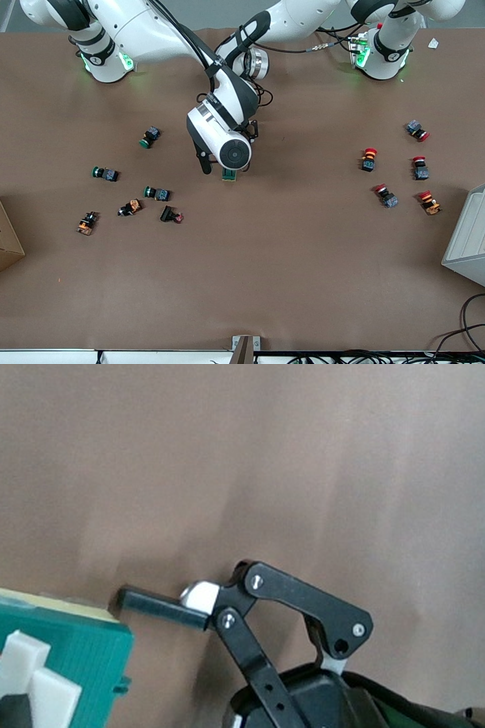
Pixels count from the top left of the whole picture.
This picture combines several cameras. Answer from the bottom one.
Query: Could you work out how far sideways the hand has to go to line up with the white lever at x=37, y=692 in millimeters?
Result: 42 left
